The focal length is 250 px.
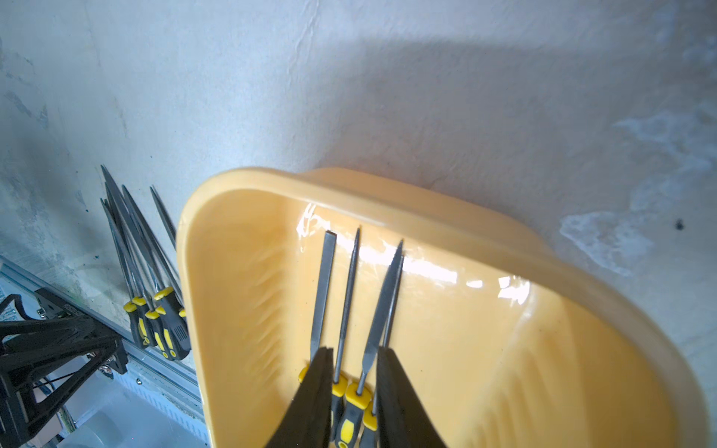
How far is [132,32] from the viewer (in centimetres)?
16.0

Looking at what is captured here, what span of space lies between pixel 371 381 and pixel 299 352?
58 mm

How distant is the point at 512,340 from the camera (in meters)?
0.13

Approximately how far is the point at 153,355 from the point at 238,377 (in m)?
0.27

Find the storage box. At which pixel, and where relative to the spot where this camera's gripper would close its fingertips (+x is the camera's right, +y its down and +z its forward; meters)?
(239, 271), offset (-0.061, -0.026, 0.038)

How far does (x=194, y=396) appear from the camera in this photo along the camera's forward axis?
0.31m

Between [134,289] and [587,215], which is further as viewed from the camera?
[134,289]

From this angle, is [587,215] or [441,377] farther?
[441,377]

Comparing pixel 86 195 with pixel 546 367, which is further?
pixel 86 195

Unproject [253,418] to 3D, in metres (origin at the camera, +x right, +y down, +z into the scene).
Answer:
(-0.074, 0.133, 0.182)

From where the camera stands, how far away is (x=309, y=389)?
0.07 metres

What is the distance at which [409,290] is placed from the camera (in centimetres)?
14.1

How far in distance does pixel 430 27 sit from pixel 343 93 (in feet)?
0.15

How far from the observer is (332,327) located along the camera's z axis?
17.3cm

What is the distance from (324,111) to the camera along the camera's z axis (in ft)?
0.42

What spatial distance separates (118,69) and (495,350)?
293 millimetres

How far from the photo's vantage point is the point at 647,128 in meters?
0.09

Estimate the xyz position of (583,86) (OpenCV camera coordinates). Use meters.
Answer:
(0.082, -0.045, 0.089)
